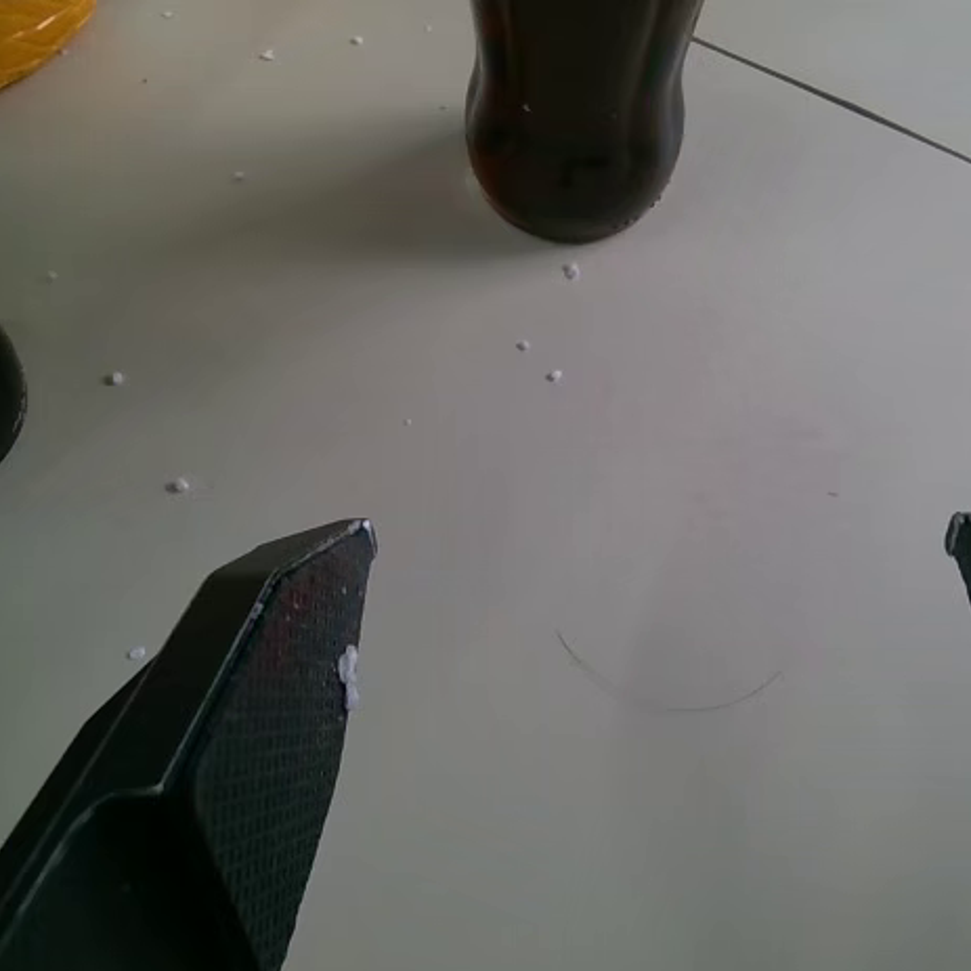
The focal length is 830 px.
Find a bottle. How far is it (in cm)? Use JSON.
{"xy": [575, 103], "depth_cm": 19.0}
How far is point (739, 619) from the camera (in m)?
0.17
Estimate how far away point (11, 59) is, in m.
0.22
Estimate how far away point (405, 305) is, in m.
0.20
